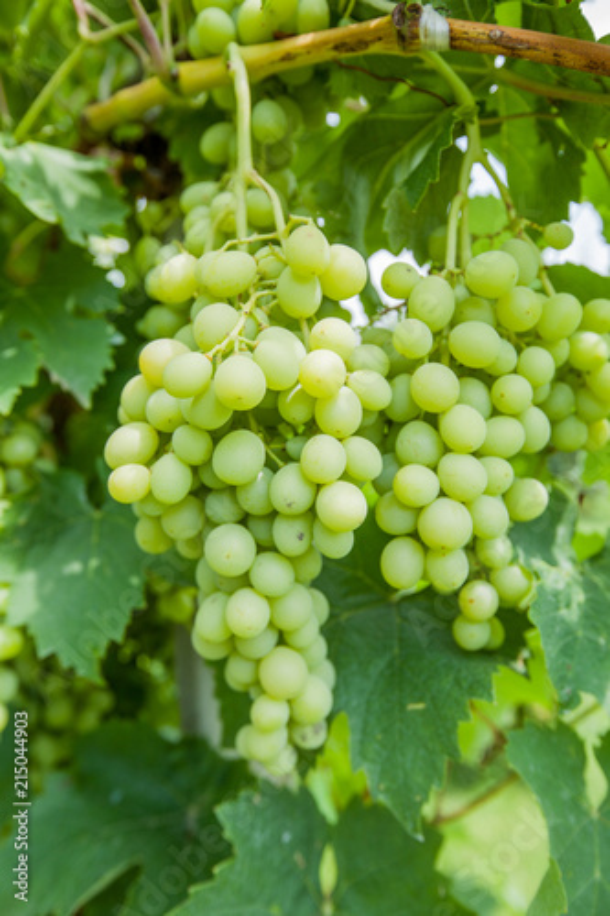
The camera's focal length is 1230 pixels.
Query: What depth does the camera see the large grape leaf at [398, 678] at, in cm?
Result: approx. 48.4 centimeters
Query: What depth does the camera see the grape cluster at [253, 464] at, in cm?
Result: approx. 37.7 centimeters
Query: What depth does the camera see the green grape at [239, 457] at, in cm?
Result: approx. 37.6 centimeters
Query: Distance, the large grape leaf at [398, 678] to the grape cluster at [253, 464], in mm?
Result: approx. 145 millimeters
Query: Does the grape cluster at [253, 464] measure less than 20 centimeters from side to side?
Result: yes
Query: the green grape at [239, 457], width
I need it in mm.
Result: approx. 17 millimeters
